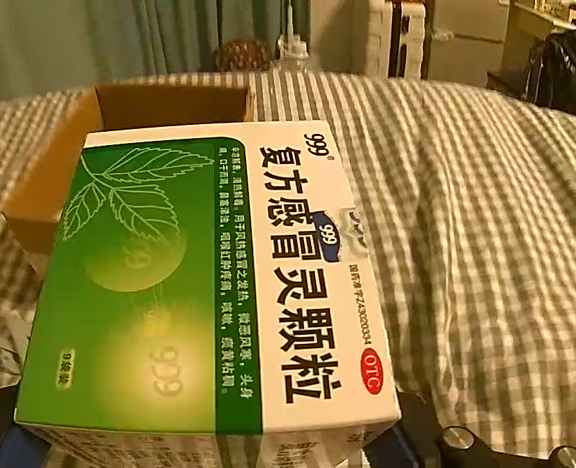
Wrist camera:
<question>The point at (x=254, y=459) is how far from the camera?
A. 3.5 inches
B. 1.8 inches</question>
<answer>A. 3.5 inches</answer>
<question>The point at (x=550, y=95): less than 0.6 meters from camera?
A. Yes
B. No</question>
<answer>B. No</answer>
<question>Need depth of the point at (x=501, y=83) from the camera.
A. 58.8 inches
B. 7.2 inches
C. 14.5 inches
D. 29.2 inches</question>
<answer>A. 58.8 inches</answer>
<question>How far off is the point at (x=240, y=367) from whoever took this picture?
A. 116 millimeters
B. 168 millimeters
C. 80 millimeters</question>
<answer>C. 80 millimeters</answer>
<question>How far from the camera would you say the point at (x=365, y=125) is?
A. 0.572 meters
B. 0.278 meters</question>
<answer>A. 0.572 meters</answer>
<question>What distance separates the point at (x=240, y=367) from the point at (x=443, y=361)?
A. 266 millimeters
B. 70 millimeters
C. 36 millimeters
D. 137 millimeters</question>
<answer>A. 266 millimeters</answer>
